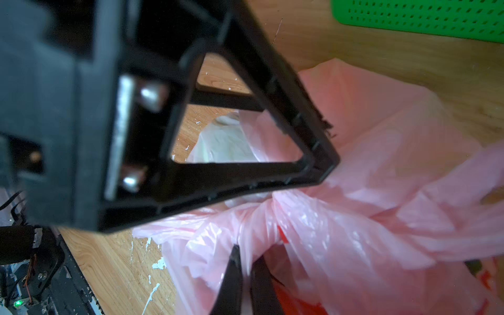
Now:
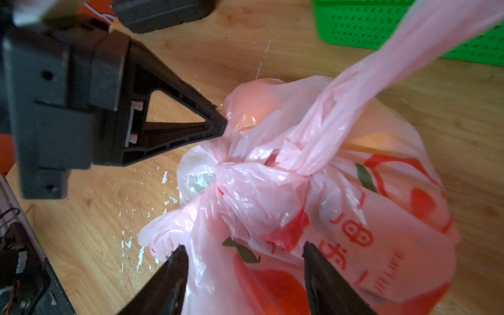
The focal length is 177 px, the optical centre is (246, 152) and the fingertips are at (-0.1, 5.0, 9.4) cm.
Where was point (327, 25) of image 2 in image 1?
[343, 4]
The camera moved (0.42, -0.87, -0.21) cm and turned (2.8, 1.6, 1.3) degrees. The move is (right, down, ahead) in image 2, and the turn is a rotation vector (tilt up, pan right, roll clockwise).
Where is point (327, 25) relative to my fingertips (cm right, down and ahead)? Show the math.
Same point in image 1: (343, 4)
Lens distortion: small
With the camera's turn undone = (343, 4) rotated by (-2.8, -1.6, -1.3) degrees = (330, 18)
Disparity in y = 18 - 25 = -7 px, too small to triangulate
Depth by eye ≈ 23.1 cm
Right of the camera ≈ 10.7 cm
Down from the camera ≈ -15.5 cm
From the fingertips = (right, down, depth) - fingertips = (10.7, -15.5, 23.1) - (-0.1, 5.0, 9.4) = (10.8, -20.5, 13.7) cm
Between the fingers? no
